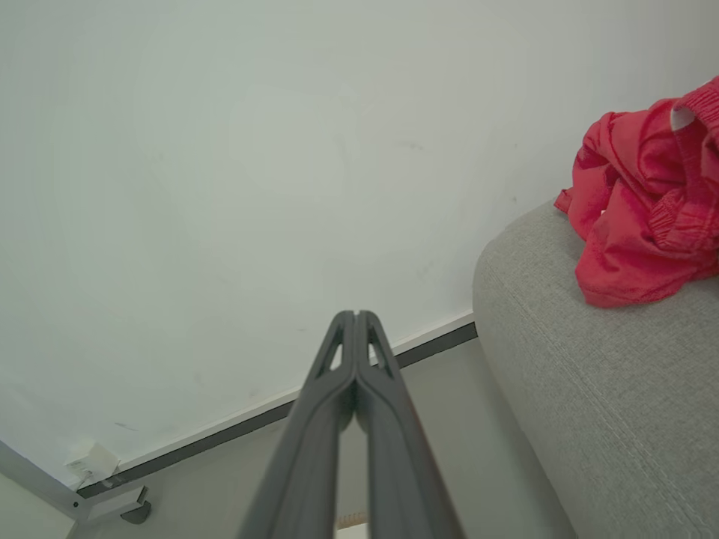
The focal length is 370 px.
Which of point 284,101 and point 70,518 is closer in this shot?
point 284,101

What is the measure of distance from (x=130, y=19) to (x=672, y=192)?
0.681 m

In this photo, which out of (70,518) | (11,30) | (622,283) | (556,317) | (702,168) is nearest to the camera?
(702,168)

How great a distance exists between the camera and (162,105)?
584mm

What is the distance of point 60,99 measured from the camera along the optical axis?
0.571m

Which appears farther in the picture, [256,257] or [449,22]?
[256,257]

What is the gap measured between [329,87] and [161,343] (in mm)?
608

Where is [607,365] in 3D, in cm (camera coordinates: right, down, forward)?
(17.0, 6.6, 24.3)

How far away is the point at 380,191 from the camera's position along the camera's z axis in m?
0.656

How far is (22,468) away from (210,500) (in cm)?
40.8

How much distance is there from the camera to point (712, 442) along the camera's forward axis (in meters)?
0.173

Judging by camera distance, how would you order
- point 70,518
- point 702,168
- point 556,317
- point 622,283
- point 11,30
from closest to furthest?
point 702,168 < point 622,283 < point 556,317 < point 11,30 < point 70,518

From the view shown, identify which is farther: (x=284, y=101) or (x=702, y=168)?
(x=284, y=101)

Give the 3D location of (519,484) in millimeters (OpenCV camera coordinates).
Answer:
(235, 316, 507)

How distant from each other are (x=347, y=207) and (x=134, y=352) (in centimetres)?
56.6

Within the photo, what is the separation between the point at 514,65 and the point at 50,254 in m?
0.874

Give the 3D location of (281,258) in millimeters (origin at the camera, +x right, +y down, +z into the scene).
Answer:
(-150, -20, 703)

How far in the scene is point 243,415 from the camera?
862 millimetres

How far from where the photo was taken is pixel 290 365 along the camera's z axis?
814mm

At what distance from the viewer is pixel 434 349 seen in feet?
2.645

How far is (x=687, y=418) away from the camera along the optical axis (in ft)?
0.618

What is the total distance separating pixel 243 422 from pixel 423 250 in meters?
0.606

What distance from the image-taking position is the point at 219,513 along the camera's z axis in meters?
0.724
